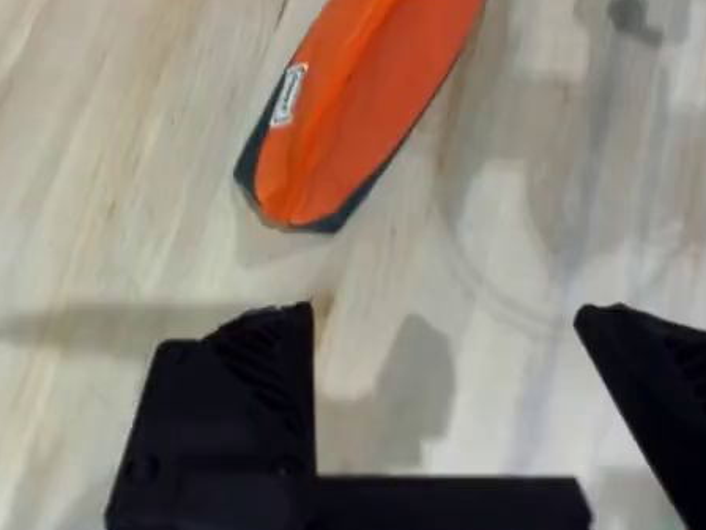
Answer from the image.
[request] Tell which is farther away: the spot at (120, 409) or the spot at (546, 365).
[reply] The spot at (546, 365).
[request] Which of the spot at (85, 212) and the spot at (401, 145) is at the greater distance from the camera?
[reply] The spot at (401, 145).
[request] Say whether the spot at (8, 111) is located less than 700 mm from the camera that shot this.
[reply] Yes.
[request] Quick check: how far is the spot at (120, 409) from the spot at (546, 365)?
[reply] 273 mm.
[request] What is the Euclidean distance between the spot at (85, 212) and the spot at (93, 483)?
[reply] 155 mm.
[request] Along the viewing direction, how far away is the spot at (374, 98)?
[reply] 297 mm.
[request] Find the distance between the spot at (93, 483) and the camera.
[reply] 311 mm.
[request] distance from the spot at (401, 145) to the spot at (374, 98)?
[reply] 92 mm.
